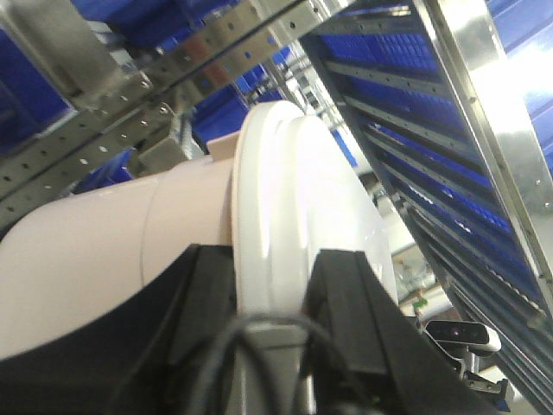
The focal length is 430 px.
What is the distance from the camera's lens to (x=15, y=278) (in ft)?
0.522

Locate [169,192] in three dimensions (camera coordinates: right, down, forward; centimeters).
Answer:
(-3.4, 0.1, 15.0)

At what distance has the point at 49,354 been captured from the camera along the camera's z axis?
63mm

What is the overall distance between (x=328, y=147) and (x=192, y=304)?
9.0cm

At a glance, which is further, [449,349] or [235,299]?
[449,349]

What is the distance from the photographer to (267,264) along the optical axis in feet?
0.340

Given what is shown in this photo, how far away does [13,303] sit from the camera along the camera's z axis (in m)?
0.155

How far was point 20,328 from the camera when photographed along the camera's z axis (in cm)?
15.0

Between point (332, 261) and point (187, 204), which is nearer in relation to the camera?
point (332, 261)

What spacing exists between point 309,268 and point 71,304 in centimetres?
8.8

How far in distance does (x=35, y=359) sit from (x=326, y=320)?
0.050 metres

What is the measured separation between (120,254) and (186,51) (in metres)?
0.575

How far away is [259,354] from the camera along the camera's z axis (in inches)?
4.53

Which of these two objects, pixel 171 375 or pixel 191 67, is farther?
pixel 191 67

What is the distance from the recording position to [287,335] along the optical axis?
110 mm

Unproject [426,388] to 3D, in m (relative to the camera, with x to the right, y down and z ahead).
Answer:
(0.023, 0.029, 0.063)

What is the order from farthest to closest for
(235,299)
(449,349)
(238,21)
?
(238,21) > (449,349) > (235,299)

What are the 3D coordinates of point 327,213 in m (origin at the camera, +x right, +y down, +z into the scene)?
(0.020, 0.008, 0.140)

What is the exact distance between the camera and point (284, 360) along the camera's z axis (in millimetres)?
113

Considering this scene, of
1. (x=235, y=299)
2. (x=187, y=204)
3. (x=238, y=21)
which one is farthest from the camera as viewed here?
(x=238, y=21)

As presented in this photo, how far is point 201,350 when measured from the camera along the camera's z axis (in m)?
0.077

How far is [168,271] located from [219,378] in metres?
0.025

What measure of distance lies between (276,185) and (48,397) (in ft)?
0.250
